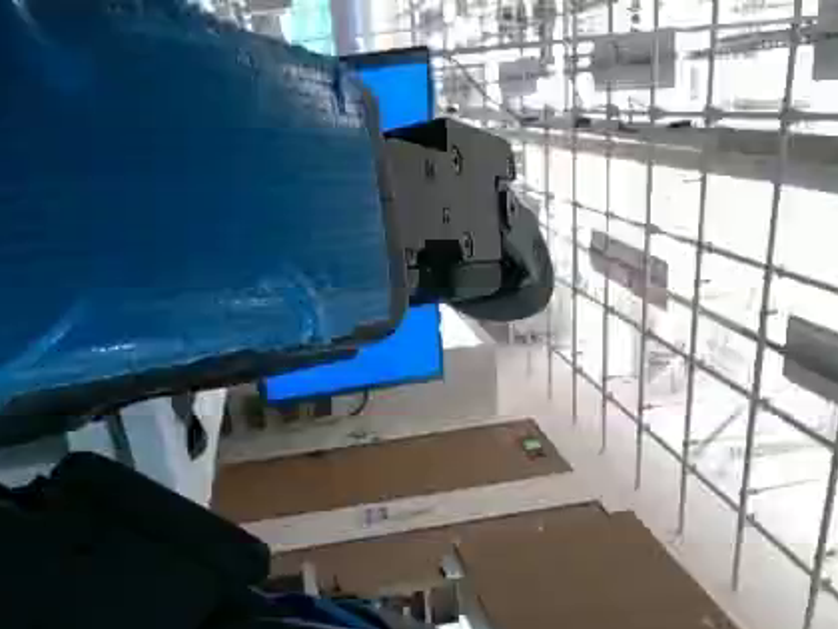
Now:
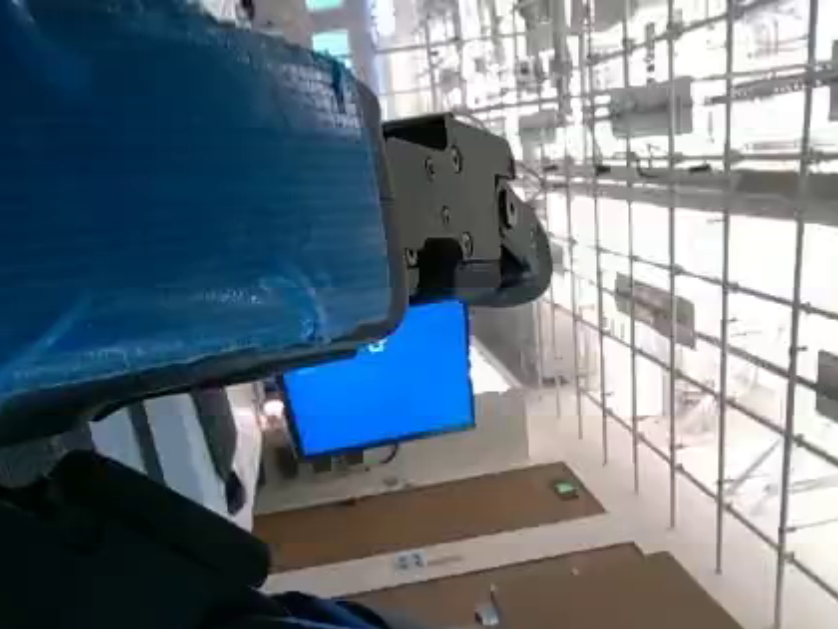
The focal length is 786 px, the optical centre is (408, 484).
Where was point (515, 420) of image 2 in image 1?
[485, 375]
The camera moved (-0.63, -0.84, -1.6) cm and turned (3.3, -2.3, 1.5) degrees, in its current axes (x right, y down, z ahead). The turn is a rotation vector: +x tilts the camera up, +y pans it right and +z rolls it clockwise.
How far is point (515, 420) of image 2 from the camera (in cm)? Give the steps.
Match in image 1: (485, 375)
Lens distortion: small
With the camera's turn undone = (485, 375) rotated by (-3.3, 2.3, -1.5) degrees = (514, 418)
Parallax in y = 418 − 420 = -2 px, too small to triangulate
Estimated depth ≈ 570.7 cm
